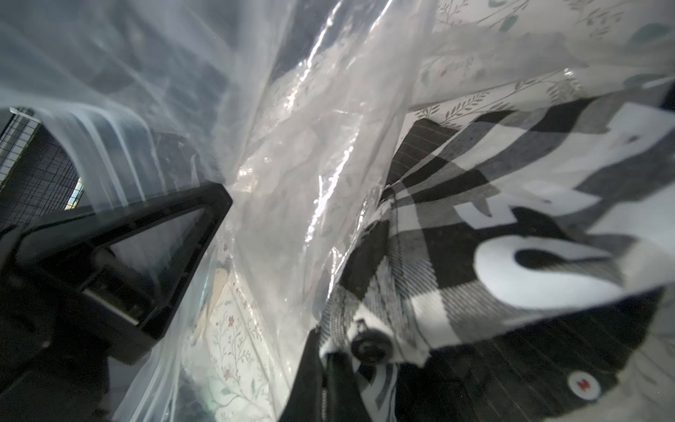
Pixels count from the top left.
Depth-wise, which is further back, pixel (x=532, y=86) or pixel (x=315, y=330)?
pixel (x=532, y=86)

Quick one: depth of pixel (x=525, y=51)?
25.6cm

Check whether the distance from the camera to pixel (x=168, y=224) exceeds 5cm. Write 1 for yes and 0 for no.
1

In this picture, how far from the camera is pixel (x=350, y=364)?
7.5cm

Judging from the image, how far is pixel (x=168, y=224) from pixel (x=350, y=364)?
10.8cm

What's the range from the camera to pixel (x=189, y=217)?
13.0cm

